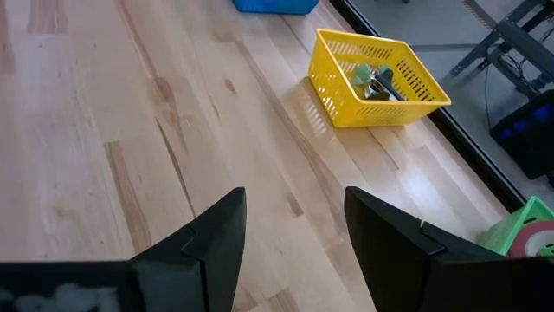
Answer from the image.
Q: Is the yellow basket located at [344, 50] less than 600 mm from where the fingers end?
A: yes
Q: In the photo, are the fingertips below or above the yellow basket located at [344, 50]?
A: below
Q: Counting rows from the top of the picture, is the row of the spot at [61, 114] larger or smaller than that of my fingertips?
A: smaller
